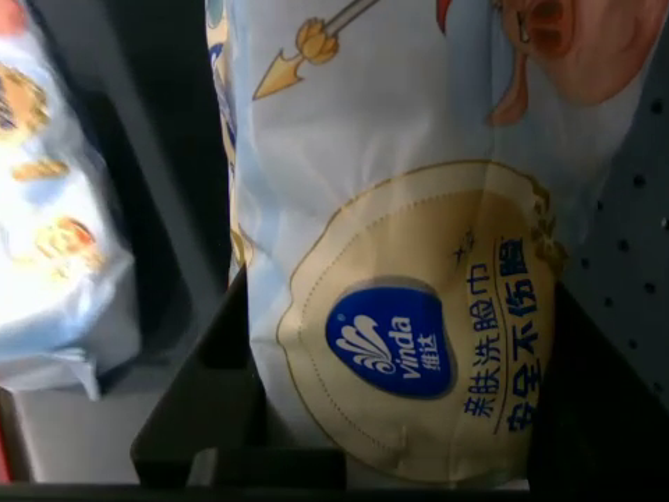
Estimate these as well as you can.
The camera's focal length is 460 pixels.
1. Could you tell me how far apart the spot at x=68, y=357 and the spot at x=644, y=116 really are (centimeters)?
I get 30.0 cm.
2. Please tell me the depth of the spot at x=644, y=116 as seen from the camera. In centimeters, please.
23.3 cm or so.
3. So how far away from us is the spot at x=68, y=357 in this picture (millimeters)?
Looks like 188 mm.
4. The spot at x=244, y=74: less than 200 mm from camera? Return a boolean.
true
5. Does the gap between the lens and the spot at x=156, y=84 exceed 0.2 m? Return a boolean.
true
